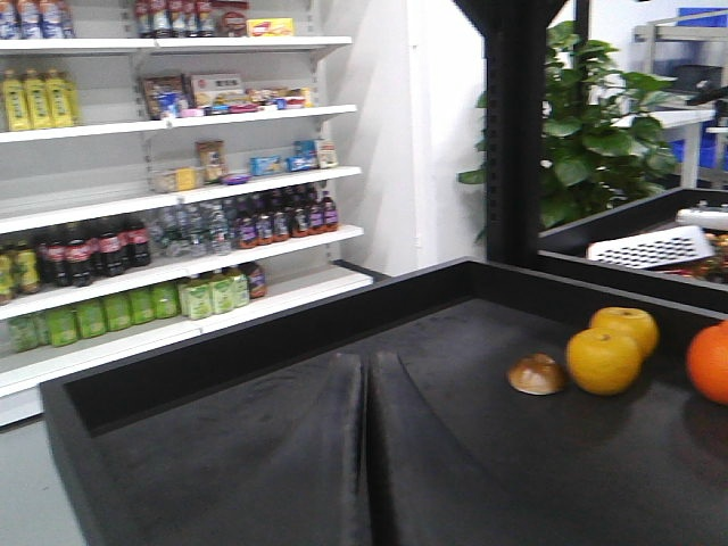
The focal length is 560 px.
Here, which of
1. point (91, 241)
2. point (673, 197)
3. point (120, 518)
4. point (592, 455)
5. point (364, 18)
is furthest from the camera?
point (364, 18)

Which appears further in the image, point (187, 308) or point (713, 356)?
point (187, 308)

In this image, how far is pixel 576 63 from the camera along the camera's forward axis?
7.944 feet

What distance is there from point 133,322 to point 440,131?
159.0cm

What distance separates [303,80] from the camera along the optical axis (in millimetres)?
2838

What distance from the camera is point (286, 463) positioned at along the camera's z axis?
0.252 ft

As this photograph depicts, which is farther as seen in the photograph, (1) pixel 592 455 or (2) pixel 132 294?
(2) pixel 132 294

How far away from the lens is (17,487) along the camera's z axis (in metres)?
1.696

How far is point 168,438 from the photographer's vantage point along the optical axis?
25.87 inches

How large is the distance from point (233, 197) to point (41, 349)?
991mm

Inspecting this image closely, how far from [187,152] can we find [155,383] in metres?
2.029

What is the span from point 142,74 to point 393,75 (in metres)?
1.099

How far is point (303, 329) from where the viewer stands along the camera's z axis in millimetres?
849

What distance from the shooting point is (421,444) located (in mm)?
82

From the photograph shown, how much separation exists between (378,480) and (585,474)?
537 millimetres

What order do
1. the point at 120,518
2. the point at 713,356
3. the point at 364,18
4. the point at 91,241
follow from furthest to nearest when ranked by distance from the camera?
the point at 364,18 → the point at 91,241 → the point at 713,356 → the point at 120,518

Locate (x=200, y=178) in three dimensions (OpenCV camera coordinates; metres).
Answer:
(-0.711, -0.344, 2.514)

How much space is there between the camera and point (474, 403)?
0.690m

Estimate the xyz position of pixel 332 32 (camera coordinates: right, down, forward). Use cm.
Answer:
(-14.3, -114.7, 290.6)

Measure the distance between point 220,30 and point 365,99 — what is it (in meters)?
0.761

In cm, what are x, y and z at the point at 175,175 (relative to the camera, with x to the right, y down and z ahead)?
(-77.6, -33.4, 237.5)

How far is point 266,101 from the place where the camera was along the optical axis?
8.383 feet
